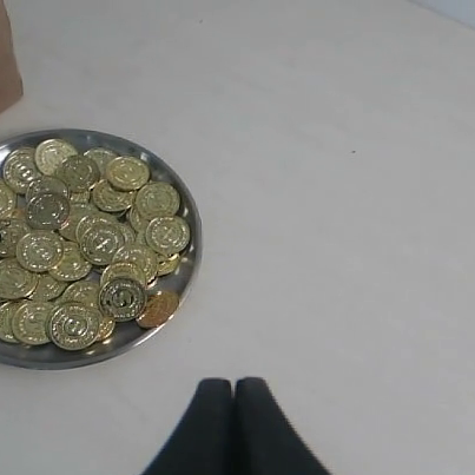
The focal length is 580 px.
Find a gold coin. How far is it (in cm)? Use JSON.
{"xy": [127, 173], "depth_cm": 46.3}
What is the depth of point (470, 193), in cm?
50.6
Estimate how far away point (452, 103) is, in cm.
55.4
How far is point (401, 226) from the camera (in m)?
0.482
